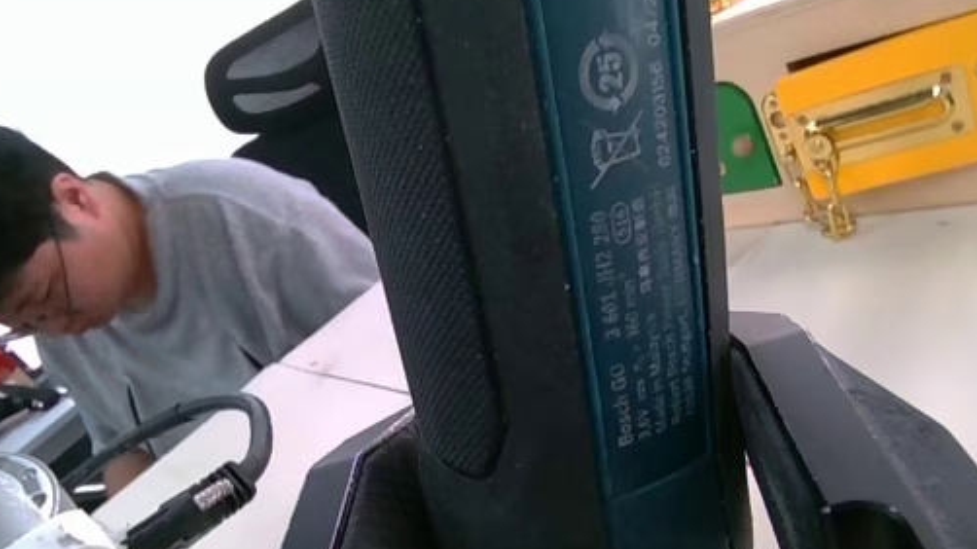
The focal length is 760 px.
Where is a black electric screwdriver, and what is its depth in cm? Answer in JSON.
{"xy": [522, 78], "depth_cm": 5.6}
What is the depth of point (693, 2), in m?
0.062
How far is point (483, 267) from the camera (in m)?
0.062
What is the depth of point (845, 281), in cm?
35.7
